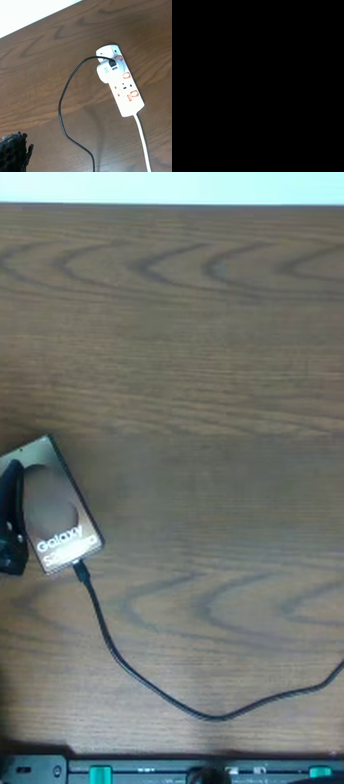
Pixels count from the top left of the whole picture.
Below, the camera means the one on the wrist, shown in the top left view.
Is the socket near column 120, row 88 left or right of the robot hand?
right
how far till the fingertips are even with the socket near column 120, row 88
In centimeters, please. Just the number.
30.1
